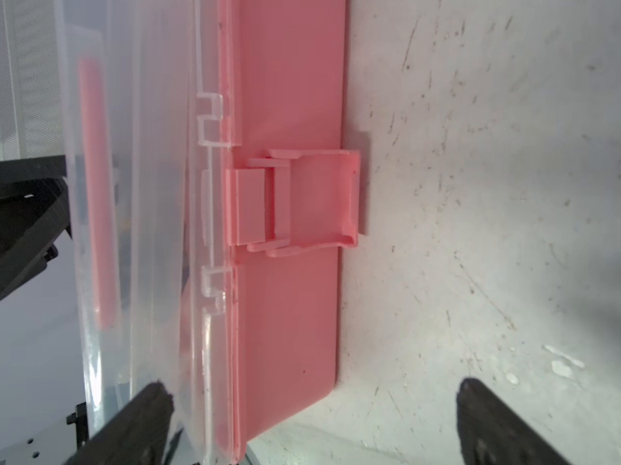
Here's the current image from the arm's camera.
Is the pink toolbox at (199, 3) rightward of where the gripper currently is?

no

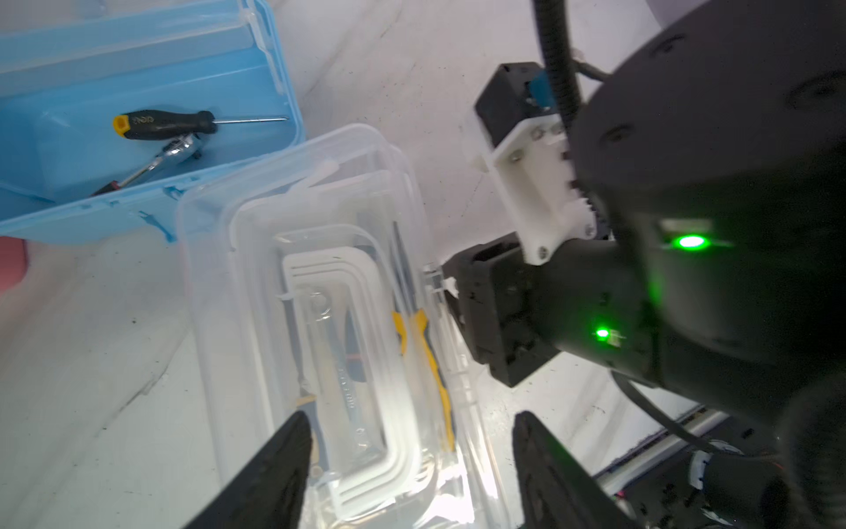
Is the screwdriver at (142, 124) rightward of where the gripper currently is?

no

